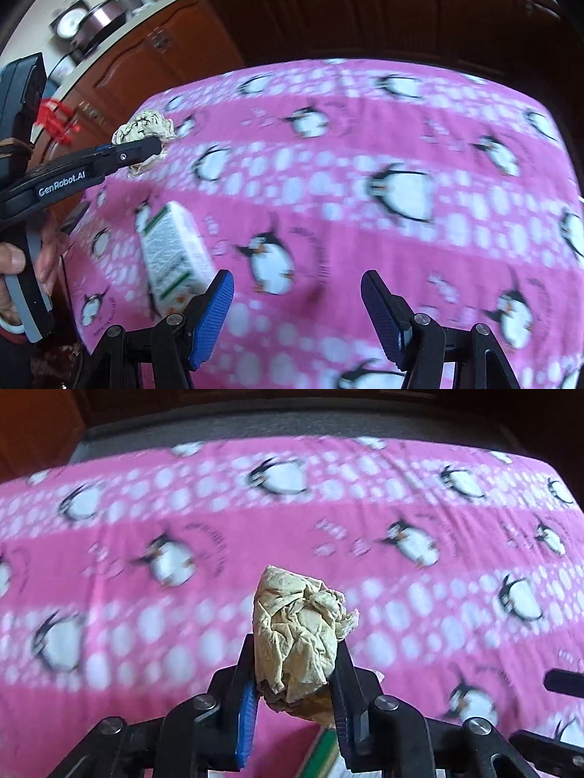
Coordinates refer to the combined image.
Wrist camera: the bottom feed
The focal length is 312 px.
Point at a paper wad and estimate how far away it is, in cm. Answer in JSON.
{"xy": [298, 630], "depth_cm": 10.0}
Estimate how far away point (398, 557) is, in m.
0.233
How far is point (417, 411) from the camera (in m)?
1.222
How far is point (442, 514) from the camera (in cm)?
25.8
